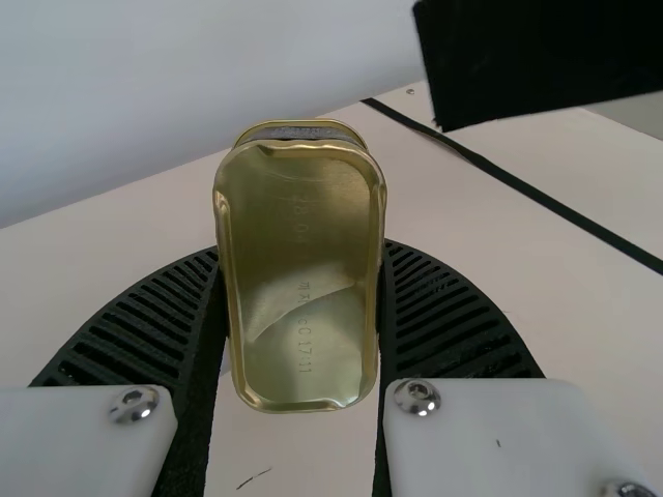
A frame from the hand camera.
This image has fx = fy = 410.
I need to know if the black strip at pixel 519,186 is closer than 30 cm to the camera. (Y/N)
N.
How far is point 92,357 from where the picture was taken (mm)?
About 84 mm.
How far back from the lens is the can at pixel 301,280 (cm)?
Looks like 11.5 cm.
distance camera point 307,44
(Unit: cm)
Roughly 53.4 cm from the viewpoint.
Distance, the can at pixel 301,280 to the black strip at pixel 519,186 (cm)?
Roughly 44.2 cm in a straight line.
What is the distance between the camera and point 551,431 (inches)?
2.4 in, roughly.
